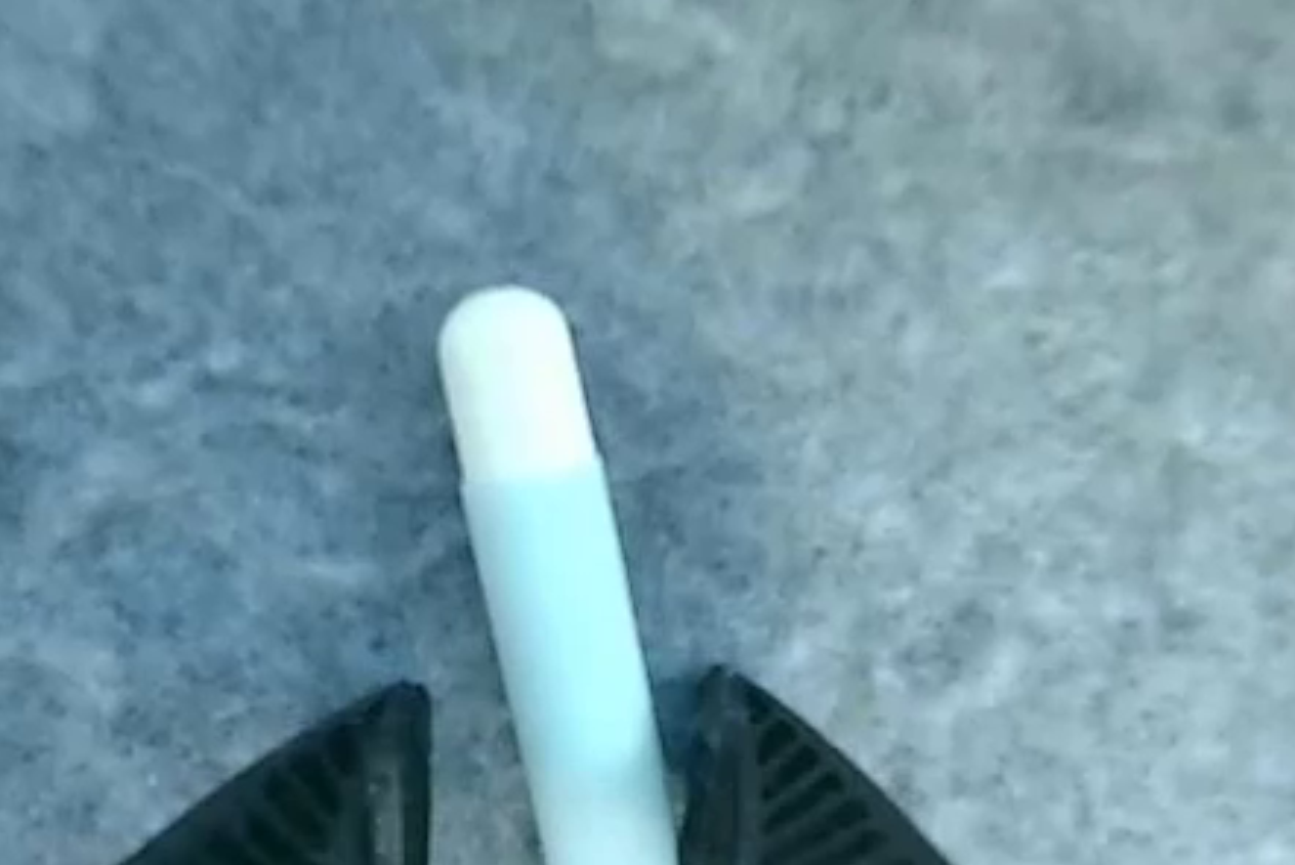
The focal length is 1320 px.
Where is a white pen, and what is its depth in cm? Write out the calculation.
Location: (540, 526)
Opposite edges: (513, 722), (648, 691)
Span in pixels = sqrt((648 - 513)^2 + (722 - 691)^2) = 139 px
Physical span: about 1.3 cm
Depth = focal length * physical span / span in pixels = 1320 * 1.3 / 139 = 12.3 cm
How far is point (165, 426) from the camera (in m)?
0.121
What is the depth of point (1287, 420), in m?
0.118
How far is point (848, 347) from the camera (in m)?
0.118
